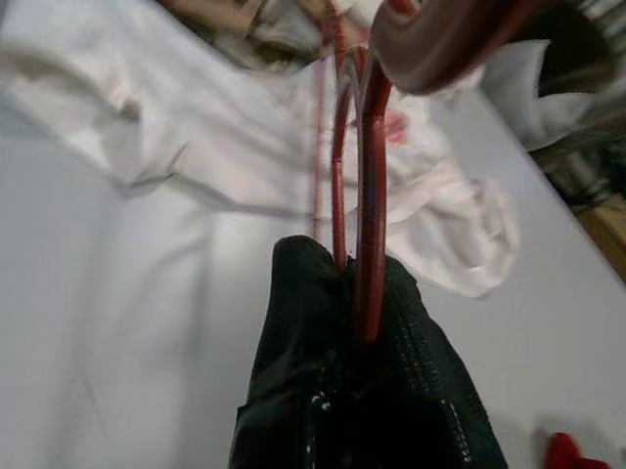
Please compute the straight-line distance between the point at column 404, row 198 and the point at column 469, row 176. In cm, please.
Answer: ~15.7 cm
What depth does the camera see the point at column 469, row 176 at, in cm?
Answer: ~47.0 cm
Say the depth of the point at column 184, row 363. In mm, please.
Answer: ~208 mm
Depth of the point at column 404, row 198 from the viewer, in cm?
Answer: ~35.8 cm
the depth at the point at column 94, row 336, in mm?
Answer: ~191 mm
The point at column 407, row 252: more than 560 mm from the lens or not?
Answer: nope
